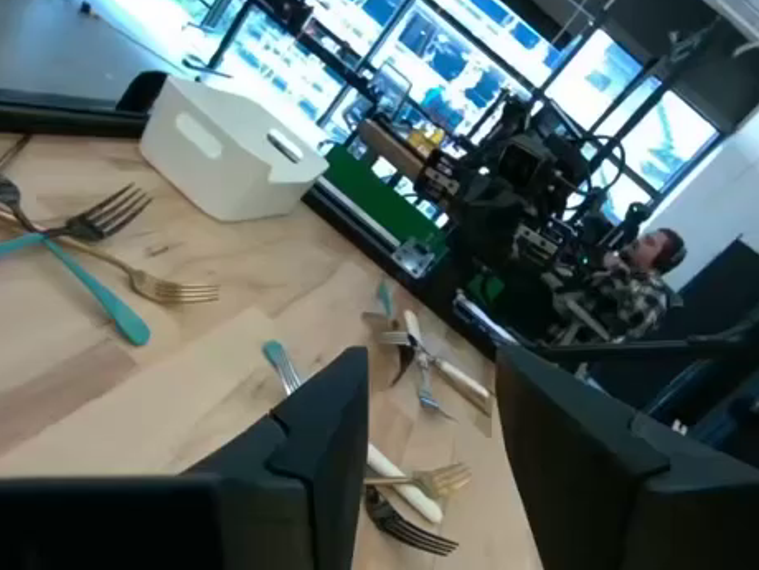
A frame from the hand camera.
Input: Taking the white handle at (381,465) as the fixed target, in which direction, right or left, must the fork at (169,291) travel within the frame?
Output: Right.
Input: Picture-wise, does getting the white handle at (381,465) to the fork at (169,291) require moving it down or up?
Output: Up.
